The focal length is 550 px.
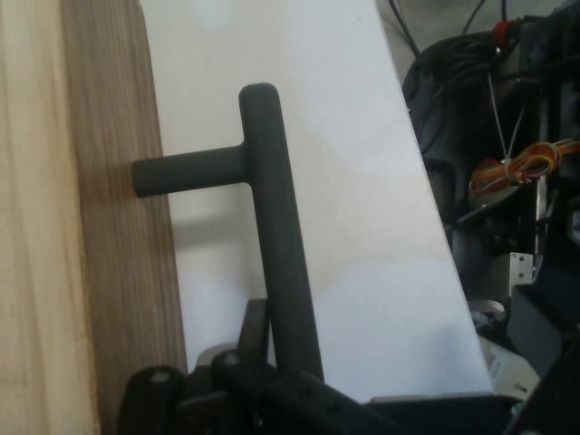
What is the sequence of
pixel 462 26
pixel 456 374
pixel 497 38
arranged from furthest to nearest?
pixel 462 26 > pixel 497 38 > pixel 456 374

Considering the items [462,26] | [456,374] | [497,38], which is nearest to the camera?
[456,374]

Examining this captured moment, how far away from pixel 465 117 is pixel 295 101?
0.384m

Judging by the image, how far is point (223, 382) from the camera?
4.86 inches

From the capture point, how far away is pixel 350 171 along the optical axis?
0.263 meters

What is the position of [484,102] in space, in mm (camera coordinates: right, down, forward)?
(204, -120, 582)

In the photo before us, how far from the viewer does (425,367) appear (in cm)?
24.6

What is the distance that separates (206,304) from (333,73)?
0.128 m

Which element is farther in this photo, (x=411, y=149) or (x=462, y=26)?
(x=462, y=26)

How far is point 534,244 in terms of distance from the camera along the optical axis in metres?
0.518

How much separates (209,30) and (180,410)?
0.212m

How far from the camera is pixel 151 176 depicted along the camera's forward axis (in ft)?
0.634

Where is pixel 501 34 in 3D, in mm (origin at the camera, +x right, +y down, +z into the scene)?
(231, -199, 606)

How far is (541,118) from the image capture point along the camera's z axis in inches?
20.15

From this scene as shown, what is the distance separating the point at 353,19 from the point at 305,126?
6.1 centimetres

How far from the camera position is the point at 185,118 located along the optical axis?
27.0 centimetres

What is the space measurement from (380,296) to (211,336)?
0.259 feet

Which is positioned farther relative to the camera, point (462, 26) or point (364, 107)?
point (462, 26)

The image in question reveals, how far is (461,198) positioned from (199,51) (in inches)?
15.68

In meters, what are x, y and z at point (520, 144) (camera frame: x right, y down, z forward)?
(0.224, -0.070, 0.538)

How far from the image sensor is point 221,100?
27.1 centimetres

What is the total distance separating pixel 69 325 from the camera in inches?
4.92

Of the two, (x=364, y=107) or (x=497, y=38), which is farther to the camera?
(x=497, y=38)
